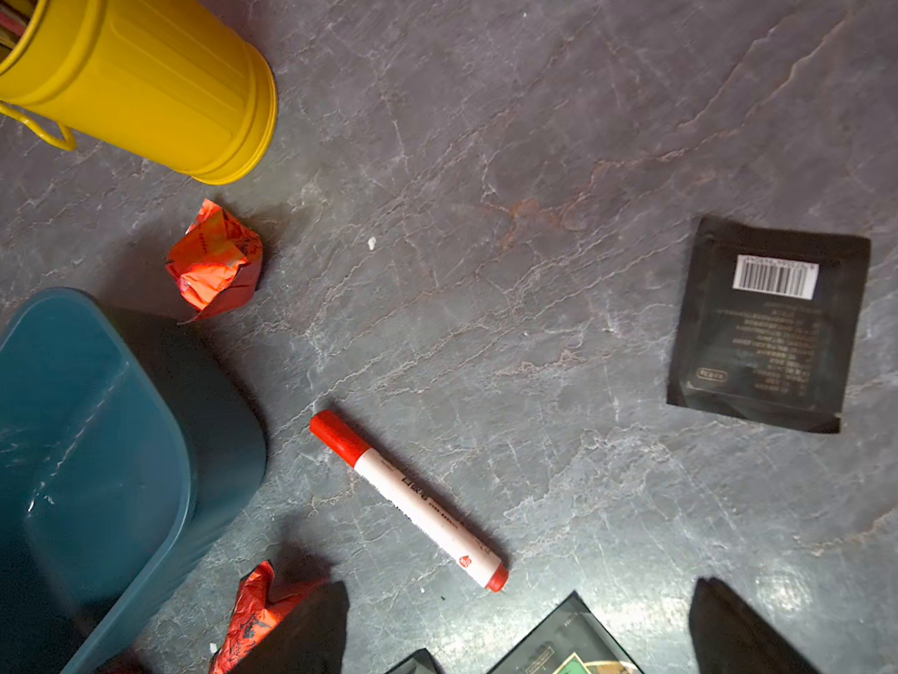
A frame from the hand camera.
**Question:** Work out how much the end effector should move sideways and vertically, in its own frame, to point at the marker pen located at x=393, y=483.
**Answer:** left: 71 millimetres; down: 77 millimetres

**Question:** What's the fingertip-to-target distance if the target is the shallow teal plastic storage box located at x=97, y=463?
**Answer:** 382 millimetres

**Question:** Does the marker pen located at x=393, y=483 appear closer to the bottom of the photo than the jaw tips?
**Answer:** no

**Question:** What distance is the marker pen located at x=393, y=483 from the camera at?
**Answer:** 245 millimetres

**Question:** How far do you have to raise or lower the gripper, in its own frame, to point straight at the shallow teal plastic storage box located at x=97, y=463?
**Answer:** down: 112 millimetres

